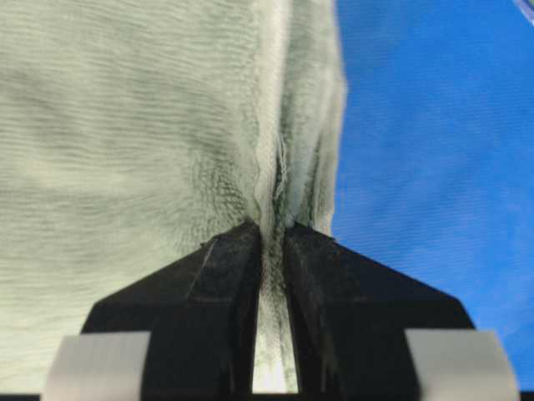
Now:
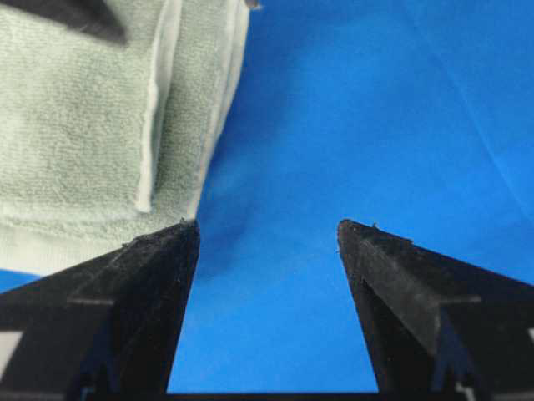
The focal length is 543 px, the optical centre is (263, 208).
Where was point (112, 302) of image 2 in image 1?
on the gripper
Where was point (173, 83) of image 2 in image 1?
out of view
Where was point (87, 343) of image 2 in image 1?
on the gripper
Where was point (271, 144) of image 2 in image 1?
out of view
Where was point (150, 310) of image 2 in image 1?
on the gripper
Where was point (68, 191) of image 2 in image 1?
out of view
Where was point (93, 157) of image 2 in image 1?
out of view
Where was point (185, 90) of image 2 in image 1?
out of view
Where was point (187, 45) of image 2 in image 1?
out of view
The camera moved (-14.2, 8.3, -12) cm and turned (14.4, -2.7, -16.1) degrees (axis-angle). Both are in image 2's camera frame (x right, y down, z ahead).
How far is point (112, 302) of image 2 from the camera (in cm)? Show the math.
In image 1: it moves with the camera, so can't triangulate
Depth ≈ 8.4 cm
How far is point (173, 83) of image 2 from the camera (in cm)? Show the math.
In image 1: out of view, so can't triangulate
Depth ≈ 28.4 cm
